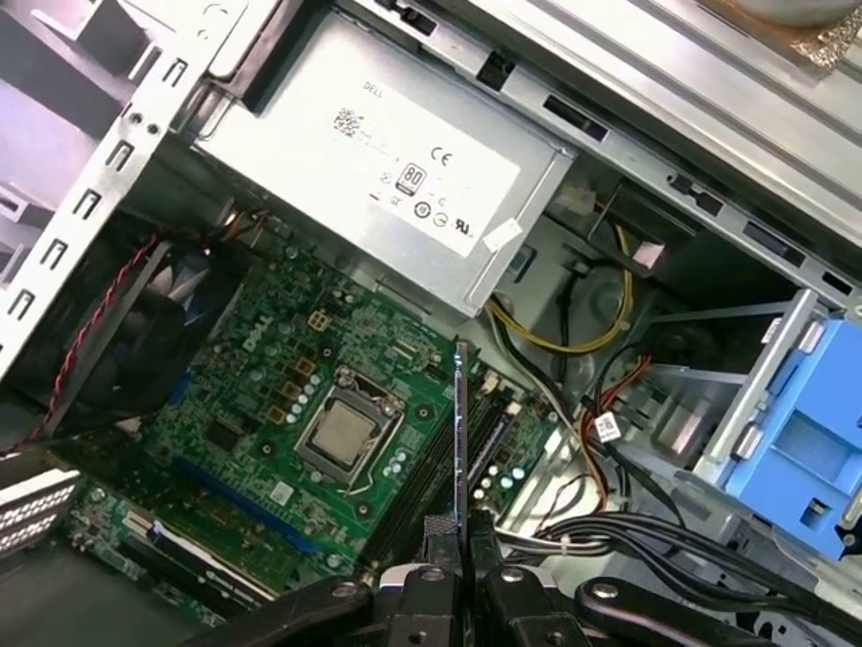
[request] Quick one: the CPU socket located at (357, 418) narrower than 3.4 cm?
a. Yes
b. No
[reply] b
[request] What should the robot do to move the motherboard located at (294, 458) to where the CPU socket located at (357, 418) is? Give the distances along the camera's left/right, up/down and forward/back.
a. left by 4.2 cm, then up by 2.7 cm, then back by 0.4 cm
b. right by 4.2 cm, then down by 2.7 cm, then back by 0.4 cm
c. left by 4.2 cm, then down by 2.7 cm, then back by 0.4 cm
d. right by 4.2 cm, then up by 2.7 cm, then back by 0.4 cm
[reply] d
